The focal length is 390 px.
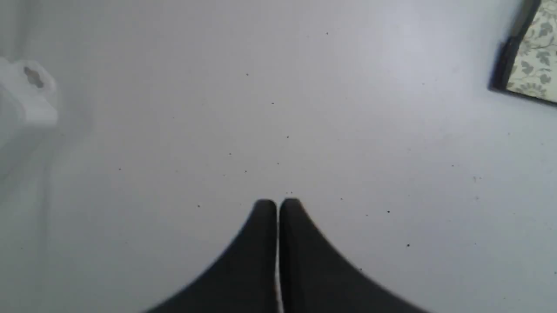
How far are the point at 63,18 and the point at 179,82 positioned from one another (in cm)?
8.0

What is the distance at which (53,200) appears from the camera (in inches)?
9.33

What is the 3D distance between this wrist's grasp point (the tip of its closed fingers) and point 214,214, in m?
0.123

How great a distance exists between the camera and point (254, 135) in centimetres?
23.8

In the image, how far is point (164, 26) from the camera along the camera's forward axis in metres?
0.240

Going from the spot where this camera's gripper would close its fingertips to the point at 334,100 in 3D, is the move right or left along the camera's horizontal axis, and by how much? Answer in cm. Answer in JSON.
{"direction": "right", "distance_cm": 3.5}

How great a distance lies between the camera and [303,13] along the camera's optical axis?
0.240 m

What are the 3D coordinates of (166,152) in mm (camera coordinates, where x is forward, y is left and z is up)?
(238, 65, -11)

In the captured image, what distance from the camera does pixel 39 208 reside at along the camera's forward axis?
0.237 metres

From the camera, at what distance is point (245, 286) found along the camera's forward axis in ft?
0.230

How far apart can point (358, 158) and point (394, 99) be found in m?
0.042

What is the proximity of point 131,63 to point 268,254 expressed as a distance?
0.190 m

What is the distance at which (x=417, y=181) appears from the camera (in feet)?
0.783

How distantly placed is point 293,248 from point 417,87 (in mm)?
182

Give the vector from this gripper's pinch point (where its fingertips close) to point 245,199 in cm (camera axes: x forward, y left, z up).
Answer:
(11.6, 1.9, -1.1)

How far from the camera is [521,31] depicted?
0.232 metres

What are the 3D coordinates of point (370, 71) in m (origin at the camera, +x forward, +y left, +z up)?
(0.240, -0.059, 0.038)

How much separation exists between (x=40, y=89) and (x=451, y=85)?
0.247 meters

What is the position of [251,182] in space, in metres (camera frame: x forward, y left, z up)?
(0.238, 0.013, -0.030)

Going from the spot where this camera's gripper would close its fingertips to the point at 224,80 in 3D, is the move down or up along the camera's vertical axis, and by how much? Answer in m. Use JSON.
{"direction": "up", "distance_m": 0.062}

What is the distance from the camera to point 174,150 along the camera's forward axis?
0.238 meters

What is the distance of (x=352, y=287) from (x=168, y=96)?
0.193 m
